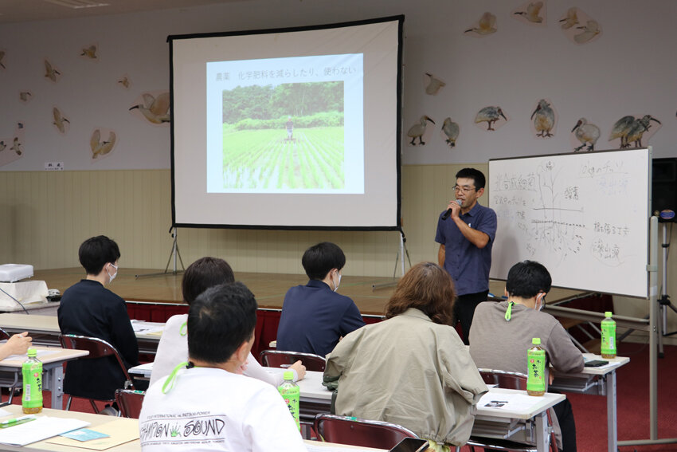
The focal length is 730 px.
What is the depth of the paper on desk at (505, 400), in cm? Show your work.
Edge pixels: (480, 398), (537, 403)
Actual size: about 20.6 cm
Size in pixels = sqrt((537 - 480)^2 + (403 - 398)^2) = 57 px
Depth = focal length * actual size / size in pixels = 730 * 20.6 / 57 = 263.8 cm
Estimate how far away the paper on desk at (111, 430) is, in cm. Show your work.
Edge pixels: (55, 444), (137, 419)
Actual size: about 25.8 cm
Size in pixels = sqrt((137 - 55)^2 + (444 - 419)^2) = 86 px
Depth = focal length * actual size / size in pixels = 730 * 25.8 / 86 = 219.0 cm
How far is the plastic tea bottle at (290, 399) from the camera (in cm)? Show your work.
Edge pixels: (285, 371), (300, 430)
Actual size: about 19.1 cm
Size in pixels = sqrt((300 - 285)^2 + (430 - 371)^2) = 61 px
Depth = focal length * actual size / size in pixels = 730 * 19.1 / 61 = 228.6 cm
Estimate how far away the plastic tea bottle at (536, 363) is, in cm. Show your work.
Edge pixels: (537, 337), (536, 396)
Actual size: about 21.6 cm
Size in pixels = sqrt((537 - 536)^2 + (396 - 337)^2) = 59 px
Depth = focal length * actual size / size in pixels = 730 * 21.6 / 59 = 267.3 cm
